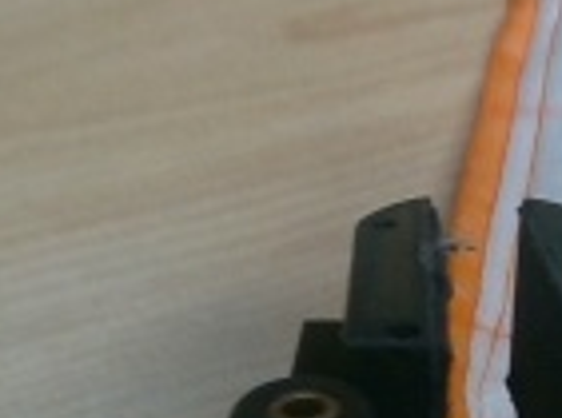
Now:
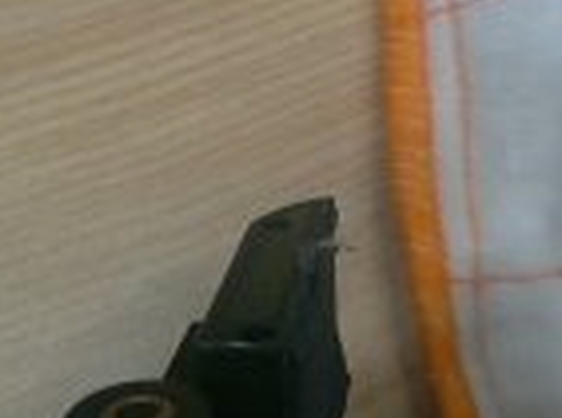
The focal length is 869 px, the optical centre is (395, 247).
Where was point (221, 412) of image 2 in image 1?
on the gripper
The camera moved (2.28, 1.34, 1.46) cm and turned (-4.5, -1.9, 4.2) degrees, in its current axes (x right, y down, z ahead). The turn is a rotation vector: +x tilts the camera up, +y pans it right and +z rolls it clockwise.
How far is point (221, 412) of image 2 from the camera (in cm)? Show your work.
Match in image 1: it moves with the camera, so can't triangulate
Depth by eye ≈ 7.5 cm
